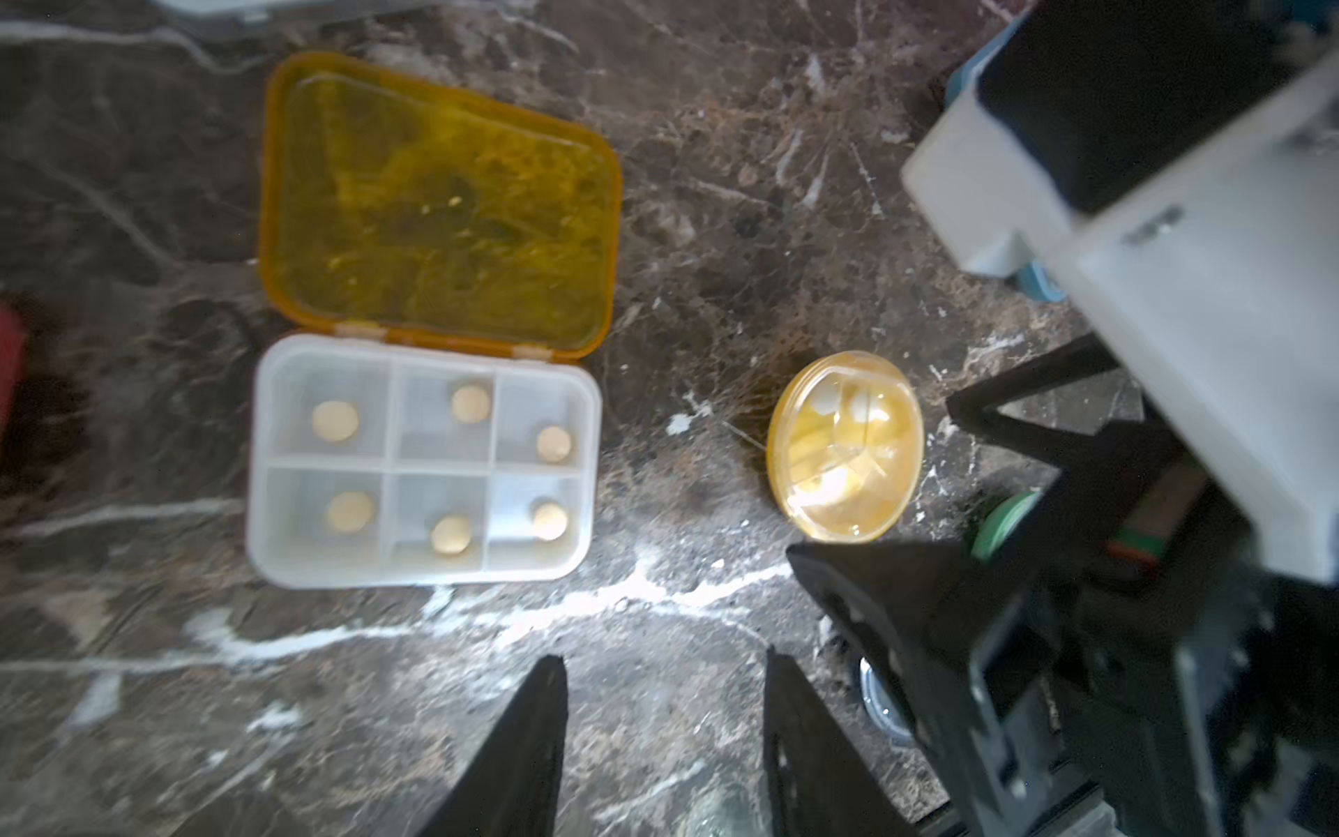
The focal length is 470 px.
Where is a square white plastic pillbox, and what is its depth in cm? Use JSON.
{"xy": [429, 466], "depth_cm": 15.2}
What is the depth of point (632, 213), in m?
0.173
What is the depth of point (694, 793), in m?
0.197
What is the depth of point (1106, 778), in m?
0.088
